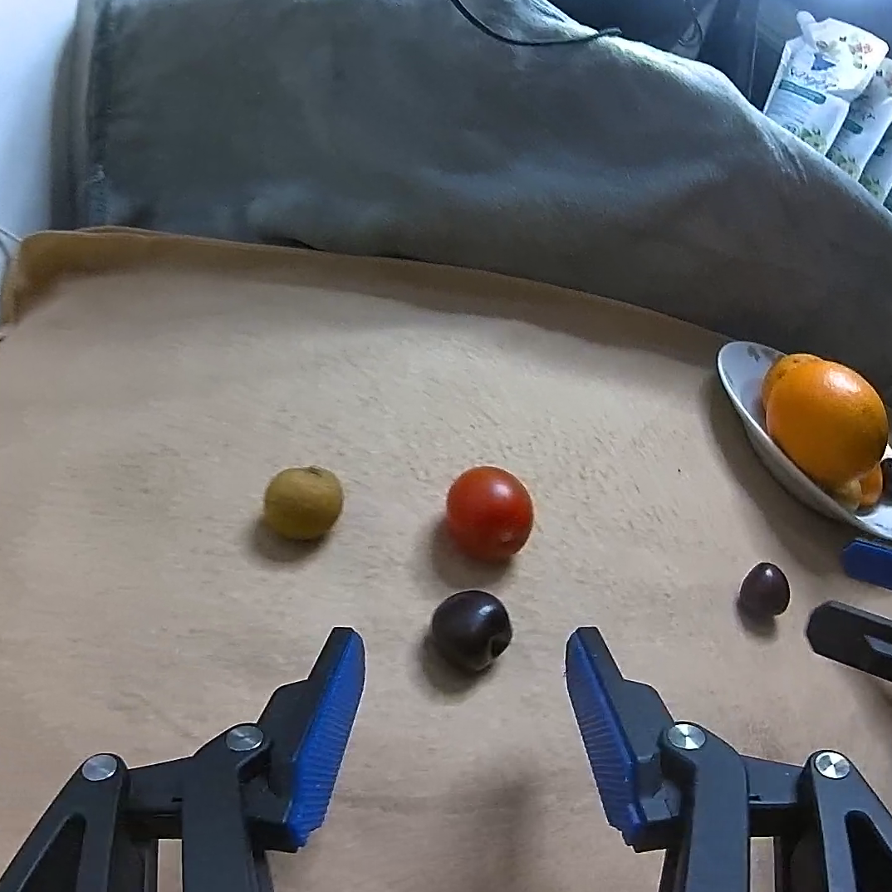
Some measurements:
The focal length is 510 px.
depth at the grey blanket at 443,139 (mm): 220
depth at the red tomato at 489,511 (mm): 165
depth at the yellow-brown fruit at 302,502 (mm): 154
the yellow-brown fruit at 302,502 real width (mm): 26
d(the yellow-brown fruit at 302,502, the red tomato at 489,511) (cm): 6.0
